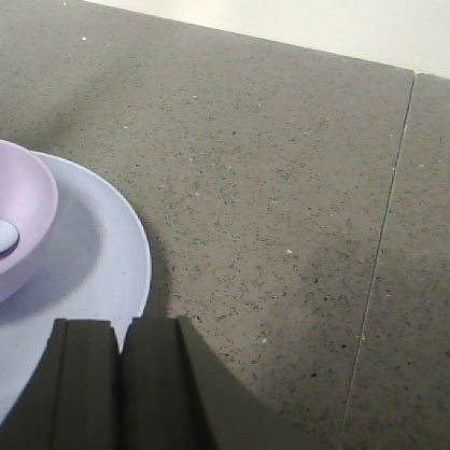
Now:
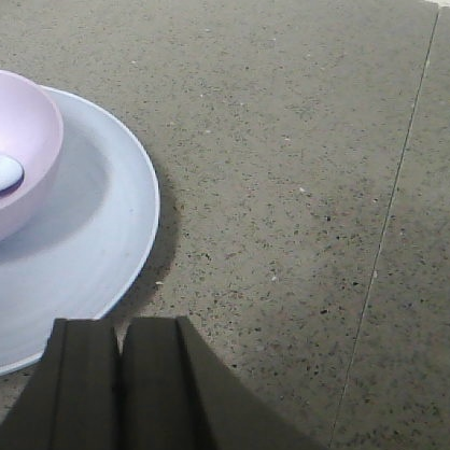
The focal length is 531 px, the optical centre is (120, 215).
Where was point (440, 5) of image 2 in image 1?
[416, 72]
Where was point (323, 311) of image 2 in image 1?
[313, 374]
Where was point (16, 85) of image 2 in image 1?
[13, 153]
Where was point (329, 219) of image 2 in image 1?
[317, 280]
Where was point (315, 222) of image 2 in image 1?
[303, 284]
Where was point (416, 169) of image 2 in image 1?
[398, 231]
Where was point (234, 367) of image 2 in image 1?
hidden
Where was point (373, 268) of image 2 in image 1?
[360, 330]
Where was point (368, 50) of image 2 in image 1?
[349, 115]
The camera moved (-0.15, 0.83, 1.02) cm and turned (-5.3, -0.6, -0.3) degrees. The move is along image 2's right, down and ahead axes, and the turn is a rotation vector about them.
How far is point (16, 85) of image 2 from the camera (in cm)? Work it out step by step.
Same point in image 1: (13, 153)
Lens distortion: small
With the camera's turn undone = (13, 153) rotated by (5.3, 0.6, 0.3) degrees = (18, 102)
Shift in y = 102 − 85 = 17 px
Pixels from centre = 102 − 215 = -113 px
Depth = (focal length × move down − pixels from centre × move ahead) / shift = (531 × 0.83 − (-113) × 1.02) / 17 = (440.73 − (-115.26)) / 17 = 555.99 / 17 = 32.7 cm
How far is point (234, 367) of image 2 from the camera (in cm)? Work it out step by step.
Same point in image 1: hidden, so can't triangulate
Depth by eye ≈ 27.7 cm
